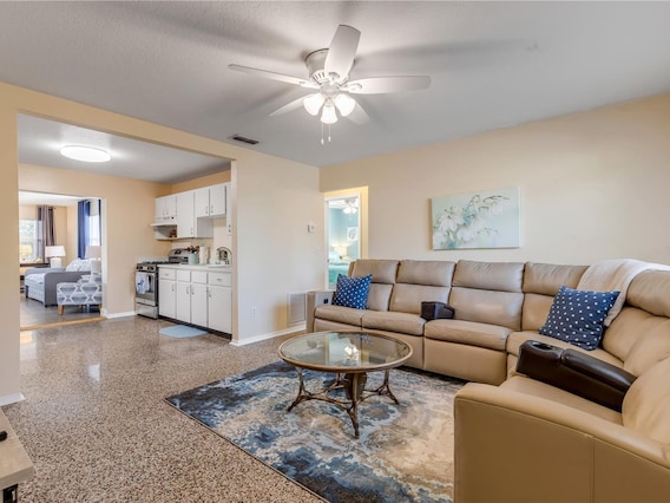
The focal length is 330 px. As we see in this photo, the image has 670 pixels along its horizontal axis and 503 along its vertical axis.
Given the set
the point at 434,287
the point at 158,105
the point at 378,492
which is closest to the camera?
the point at 378,492

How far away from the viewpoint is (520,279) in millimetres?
3210

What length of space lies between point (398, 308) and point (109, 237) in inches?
201

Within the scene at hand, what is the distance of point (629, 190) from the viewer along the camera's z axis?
297 centimetres

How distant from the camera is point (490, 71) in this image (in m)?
2.43

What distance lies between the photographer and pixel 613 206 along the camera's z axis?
3.04 meters

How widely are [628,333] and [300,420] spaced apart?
2.18m

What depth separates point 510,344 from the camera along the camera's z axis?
8.69ft

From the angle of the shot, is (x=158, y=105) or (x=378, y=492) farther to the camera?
(x=158, y=105)

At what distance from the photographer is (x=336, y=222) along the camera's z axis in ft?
23.4

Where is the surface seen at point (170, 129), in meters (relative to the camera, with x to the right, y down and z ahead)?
(-1.77, -1.31, 3.51)

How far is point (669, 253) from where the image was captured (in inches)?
111

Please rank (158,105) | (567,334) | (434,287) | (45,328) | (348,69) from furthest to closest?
(45,328) > (434,287) > (158,105) > (567,334) > (348,69)

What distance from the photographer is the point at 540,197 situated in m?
3.40

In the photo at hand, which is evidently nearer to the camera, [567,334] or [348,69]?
[348,69]

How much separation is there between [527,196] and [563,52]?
1.56 metres

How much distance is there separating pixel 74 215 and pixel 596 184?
11.4m

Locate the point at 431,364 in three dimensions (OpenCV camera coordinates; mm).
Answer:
(899, 1056, 3091)

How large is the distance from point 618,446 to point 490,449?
1.18ft

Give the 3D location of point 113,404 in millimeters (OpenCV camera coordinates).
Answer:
(-1692, 1168, 2492)

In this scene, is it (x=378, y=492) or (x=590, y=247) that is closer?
(x=378, y=492)

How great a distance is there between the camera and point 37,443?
199cm

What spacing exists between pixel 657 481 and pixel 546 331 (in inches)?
74.8
